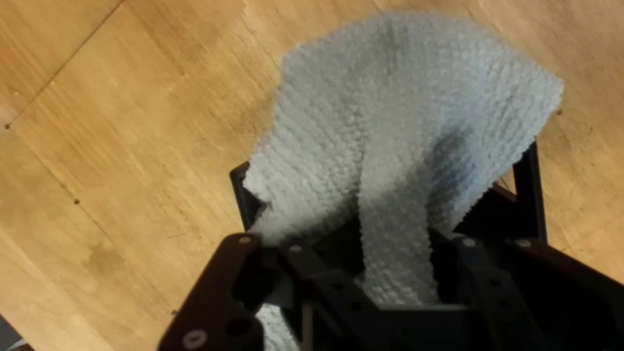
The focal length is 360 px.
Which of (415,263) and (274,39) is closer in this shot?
(415,263)

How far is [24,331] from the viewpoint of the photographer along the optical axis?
0.36m

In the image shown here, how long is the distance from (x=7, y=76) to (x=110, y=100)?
0.09 meters

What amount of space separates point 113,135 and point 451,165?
28.5 cm

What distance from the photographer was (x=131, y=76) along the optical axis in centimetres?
29.8

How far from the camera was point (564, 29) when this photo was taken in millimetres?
258

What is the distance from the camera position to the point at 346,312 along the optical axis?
0.280ft

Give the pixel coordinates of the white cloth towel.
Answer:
(390, 127)

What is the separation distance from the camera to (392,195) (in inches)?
5.27

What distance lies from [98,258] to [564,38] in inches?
16.90

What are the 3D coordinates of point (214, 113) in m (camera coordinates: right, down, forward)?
(-0.082, -0.054, 0.297)

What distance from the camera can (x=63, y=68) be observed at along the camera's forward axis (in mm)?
302

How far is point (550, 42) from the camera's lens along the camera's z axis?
0.26 m

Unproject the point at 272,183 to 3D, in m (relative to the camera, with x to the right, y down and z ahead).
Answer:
(-0.016, 0.002, 0.142)

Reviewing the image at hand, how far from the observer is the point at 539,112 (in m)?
0.14

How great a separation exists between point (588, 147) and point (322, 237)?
0.25 m

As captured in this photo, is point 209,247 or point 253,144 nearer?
point 253,144

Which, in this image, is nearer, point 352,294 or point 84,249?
point 352,294
